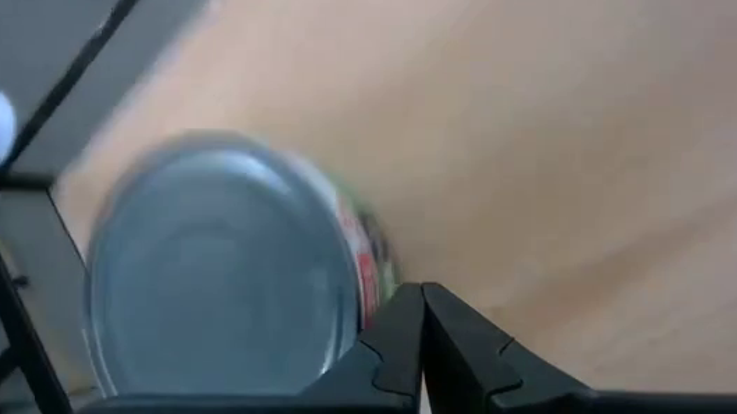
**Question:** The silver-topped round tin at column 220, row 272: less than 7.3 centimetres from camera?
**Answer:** no

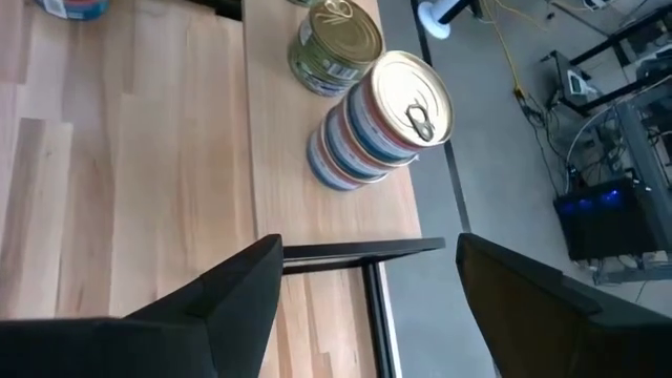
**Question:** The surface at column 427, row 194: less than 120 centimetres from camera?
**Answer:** no

